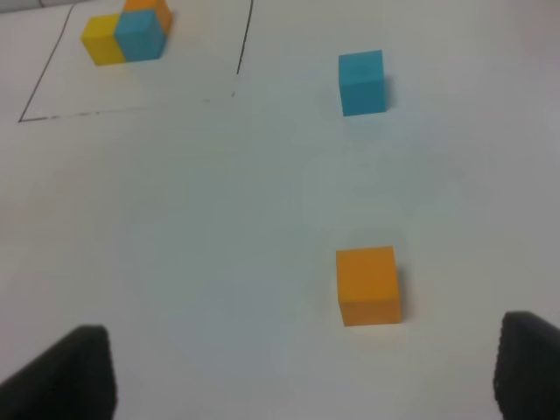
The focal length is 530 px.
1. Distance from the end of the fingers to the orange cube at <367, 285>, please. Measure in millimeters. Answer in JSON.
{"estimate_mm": 241}
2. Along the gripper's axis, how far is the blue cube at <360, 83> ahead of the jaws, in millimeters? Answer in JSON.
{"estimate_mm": 379}
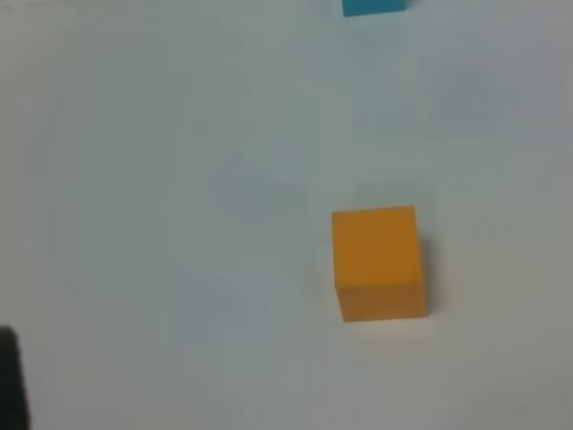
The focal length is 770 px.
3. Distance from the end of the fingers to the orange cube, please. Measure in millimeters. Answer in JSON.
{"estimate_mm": 240}
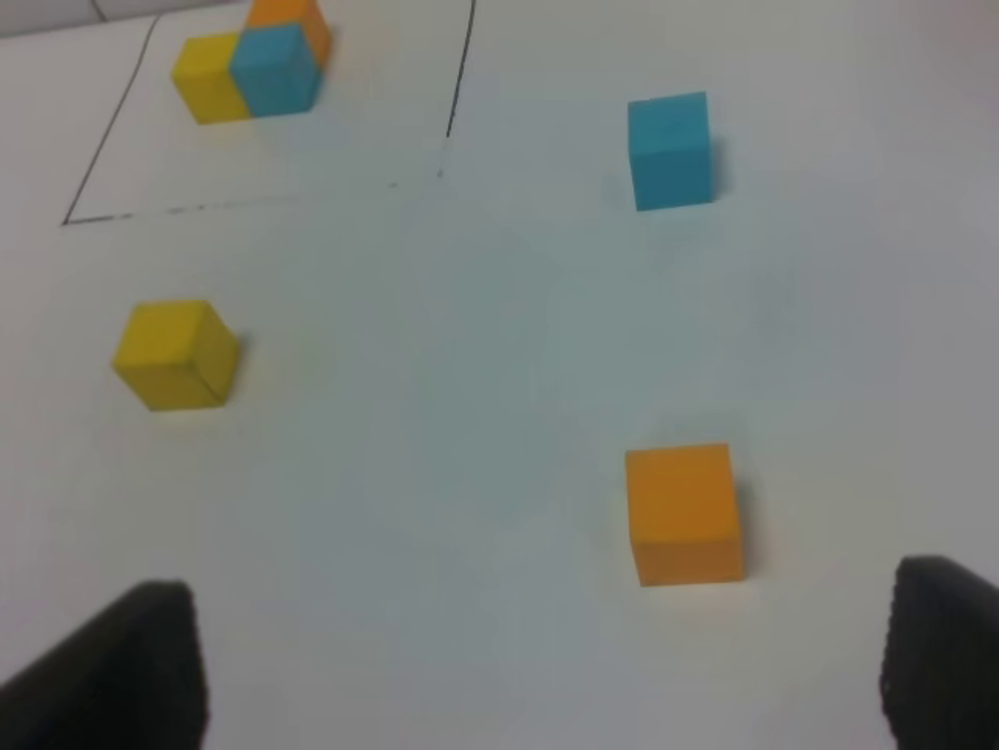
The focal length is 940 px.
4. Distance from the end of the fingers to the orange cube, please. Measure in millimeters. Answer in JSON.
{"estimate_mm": 243}
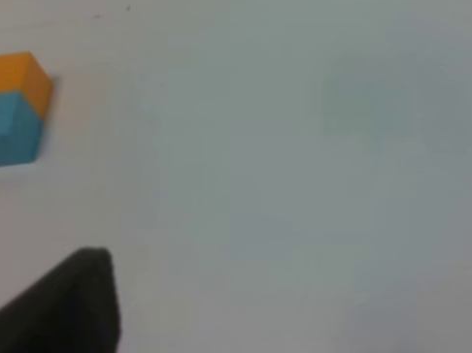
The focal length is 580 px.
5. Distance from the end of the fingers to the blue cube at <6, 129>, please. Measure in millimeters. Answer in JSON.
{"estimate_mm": 360}
